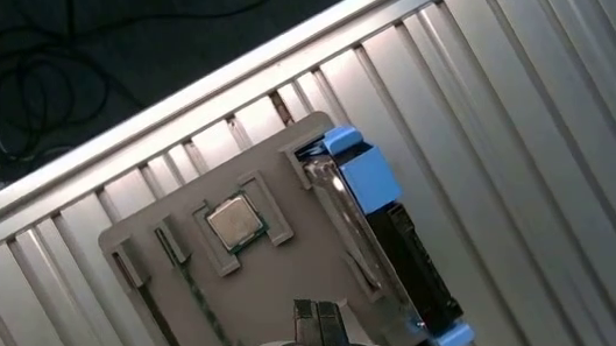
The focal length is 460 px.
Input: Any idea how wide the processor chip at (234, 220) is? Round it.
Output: ~3 cm
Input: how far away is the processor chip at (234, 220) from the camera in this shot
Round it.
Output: ~35 cm
